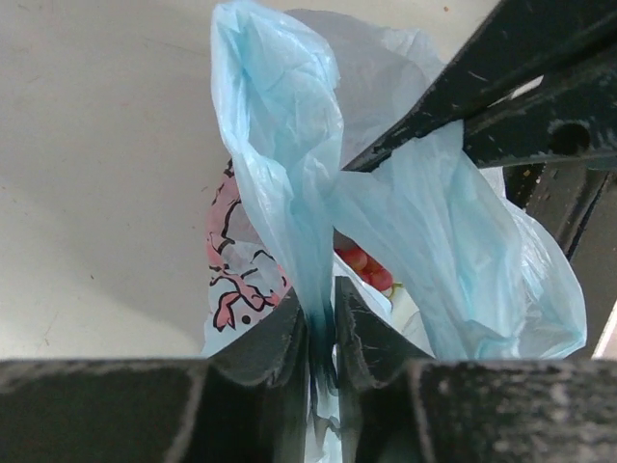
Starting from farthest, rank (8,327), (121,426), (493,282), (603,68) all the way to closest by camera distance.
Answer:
(8,327) → (493,282) → (603,68) → (121,426)

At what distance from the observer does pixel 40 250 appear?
0.380 meters

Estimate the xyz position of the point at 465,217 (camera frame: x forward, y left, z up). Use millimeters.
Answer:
(122, -47, 4)

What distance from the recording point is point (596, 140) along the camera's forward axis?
0.083 metres

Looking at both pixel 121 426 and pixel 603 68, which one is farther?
pixel 603 68

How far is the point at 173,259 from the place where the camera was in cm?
38.1

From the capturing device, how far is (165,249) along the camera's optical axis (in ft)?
1.250

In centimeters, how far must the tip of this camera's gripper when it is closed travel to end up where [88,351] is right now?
31.7

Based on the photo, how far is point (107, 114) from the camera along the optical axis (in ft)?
1.264

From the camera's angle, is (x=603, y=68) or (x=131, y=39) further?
(x=131, y=39)

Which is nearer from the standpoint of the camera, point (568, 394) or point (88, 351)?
point (568, 394)

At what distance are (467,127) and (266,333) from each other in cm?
7.5

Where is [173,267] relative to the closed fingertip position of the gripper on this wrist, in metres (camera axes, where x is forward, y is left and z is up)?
(0.232, 0.127, -0.013)

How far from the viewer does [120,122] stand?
38.5cm

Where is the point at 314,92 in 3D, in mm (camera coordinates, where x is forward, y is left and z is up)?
(135, -2, 45)

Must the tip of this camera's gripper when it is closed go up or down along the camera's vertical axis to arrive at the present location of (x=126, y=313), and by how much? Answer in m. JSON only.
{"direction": "down", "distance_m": 0.054}

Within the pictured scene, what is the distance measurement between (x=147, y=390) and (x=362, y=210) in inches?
4.17

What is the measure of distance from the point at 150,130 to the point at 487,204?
341 mm

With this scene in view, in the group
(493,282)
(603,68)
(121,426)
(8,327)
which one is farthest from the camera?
(8,327)

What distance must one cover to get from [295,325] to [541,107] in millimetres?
75

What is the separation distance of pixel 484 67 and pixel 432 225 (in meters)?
0.046

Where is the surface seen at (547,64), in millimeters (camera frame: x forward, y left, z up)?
(86, -51, 36)

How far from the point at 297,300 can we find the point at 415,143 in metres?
0.058

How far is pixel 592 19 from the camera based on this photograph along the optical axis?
0.073 metres

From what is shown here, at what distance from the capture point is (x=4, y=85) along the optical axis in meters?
0.385

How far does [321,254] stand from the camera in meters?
0.125

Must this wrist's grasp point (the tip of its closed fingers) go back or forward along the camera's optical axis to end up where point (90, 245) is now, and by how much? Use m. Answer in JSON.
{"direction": "forward", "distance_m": 0.231}
